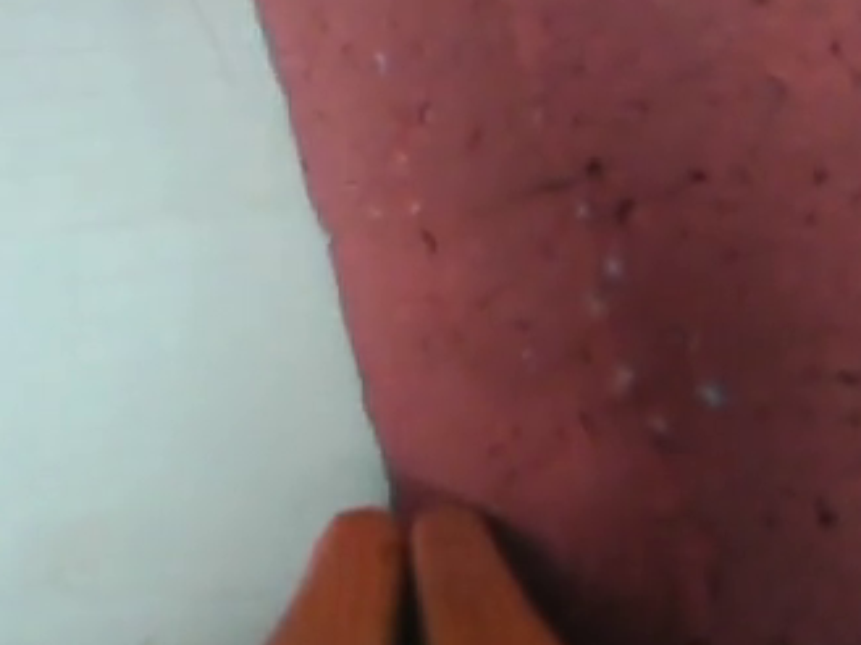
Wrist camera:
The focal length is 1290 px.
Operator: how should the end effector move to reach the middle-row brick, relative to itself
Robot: Right: 30 millimetres / up: 35 millimetres / back: 4 millimetres
